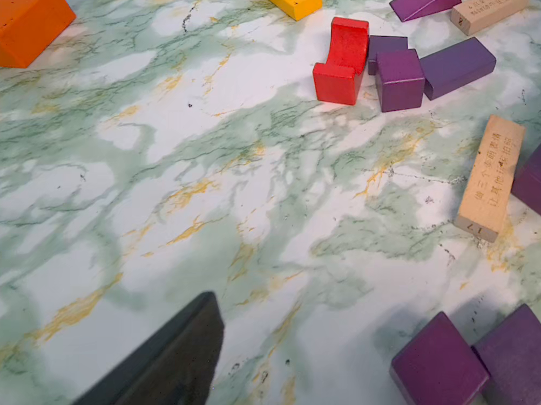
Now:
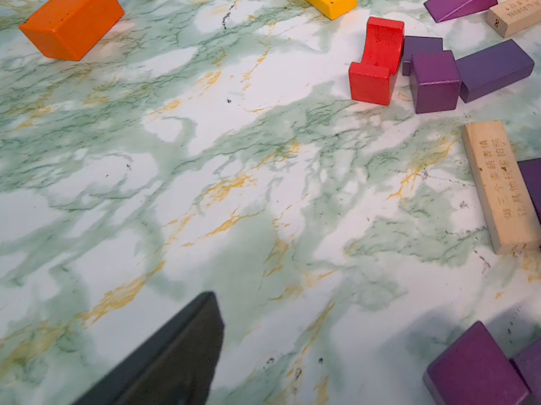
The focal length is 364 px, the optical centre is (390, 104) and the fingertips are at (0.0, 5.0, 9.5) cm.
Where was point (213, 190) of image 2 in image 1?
[174, 197]
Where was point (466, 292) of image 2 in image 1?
[432, 284]
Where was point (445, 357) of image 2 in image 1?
[408, 349]
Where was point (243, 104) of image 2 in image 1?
[205, 108]
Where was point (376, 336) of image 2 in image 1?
[343, 334]
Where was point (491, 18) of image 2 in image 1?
[455, 16]
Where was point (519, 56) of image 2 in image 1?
[481, 53]
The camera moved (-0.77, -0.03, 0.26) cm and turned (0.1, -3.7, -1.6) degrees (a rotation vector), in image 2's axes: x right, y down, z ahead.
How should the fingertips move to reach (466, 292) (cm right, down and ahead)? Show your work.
In image 1: (432, 284)
Lens distortion: small
Corrected for the turn = (432, 284) rotated by (-0.1, 3.7, 1.6) degrees = (451, 288)
Disparity in x = 451 - 466 = -15 px
Pixels from centre = 451 - 390 = 61 px
Depth = (focal length · move right - pixels from centre · move ahead) / disparity = (364 · (-0.77) - 61 · 0.26) / (-15) = (-280.28 - 15.86) / (-15) = -296.14 / (-15) = 19.7 cm
Right of the camera ≈ 4.1 cm
Down from the camera ≈ 9.5 cm
From the fingertips = (right, down, depth) - fingertips = (4.1, 9.5, 19.7) - (0.0, 5.0, 9.5) = (4.1, 4.5, 10.2) cm
Between the fingers? no
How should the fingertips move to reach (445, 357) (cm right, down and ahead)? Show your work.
In image 1: (408, 349)
Lens distortion: small
Corrected for the turn = (408, 349) rotated by (-0.1, 3.7, 1.6) degrees = (425, 352)
Disparity in x = 425 - 445 = -20 px
Pixels from centre = 425 - 390 = 35 px
Depth = (focal length · move right - pixels from centre · move ahead) / disparity = (364 · (-0.77) - 35 · 0.26) / (-20) = (-280.28 - 9.1) / (-20) = -289.38 / (-20) = 14.5 cm
Right of the camera ≈ 2.1 cm
Down from the camera ≈ 9.5 cm
From the fingertips = (right, down, depth) - fingertips = (2.1, 9.5, 14.5) - (0.0, 5.0, 9.5) = (2.1, 4.5, 5.0) cm
Between the fingers? no
